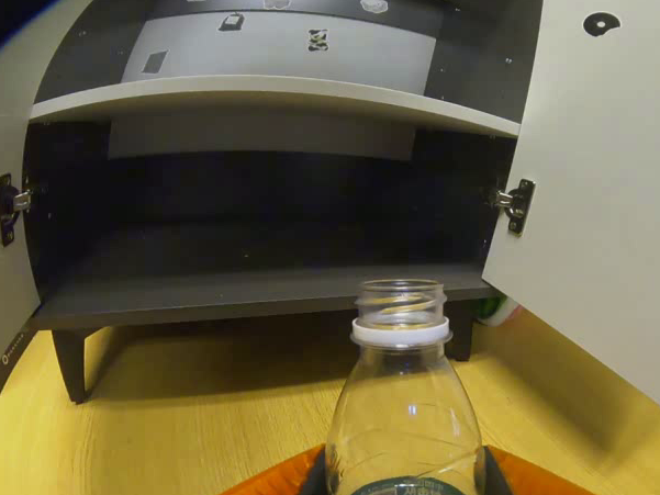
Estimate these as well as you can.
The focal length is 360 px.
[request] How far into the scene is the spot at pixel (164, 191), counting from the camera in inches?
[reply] 18.9
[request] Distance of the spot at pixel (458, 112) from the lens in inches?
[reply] 11.0
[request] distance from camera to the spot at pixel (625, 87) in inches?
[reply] 7.0
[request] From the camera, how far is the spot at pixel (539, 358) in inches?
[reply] 14.8
